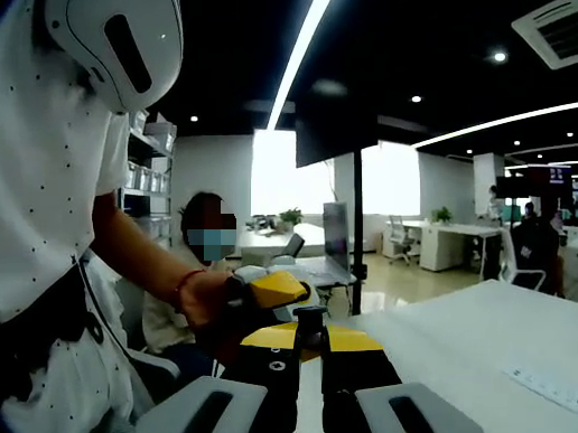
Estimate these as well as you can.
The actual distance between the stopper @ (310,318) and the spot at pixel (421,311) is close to two feet.
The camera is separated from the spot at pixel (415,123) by twelve feet.
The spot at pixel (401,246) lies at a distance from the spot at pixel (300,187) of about seven feet.
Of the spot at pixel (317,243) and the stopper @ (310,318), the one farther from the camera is the spot at pixel (317,243).
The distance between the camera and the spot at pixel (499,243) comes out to nine feet.
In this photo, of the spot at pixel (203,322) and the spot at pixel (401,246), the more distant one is the spot at pixel (401,246).
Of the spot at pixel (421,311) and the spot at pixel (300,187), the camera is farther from the spot at pixel (300,187).
